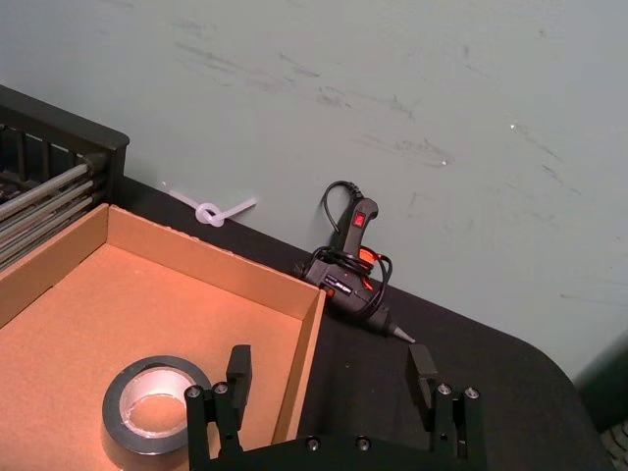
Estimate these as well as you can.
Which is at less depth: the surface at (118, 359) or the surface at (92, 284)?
The surface at (118, 359)

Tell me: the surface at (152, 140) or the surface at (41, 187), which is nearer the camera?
The surface at (41, 187)

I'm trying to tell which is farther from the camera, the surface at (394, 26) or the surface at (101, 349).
The surface at (394, 26)

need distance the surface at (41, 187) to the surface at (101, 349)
Approximately 11.5 cm

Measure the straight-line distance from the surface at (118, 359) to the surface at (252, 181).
Approximately 21.7 cm

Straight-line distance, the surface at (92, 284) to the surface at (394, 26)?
Approximately 31.8 cm

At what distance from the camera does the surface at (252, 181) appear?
Approximately 40.8 cm

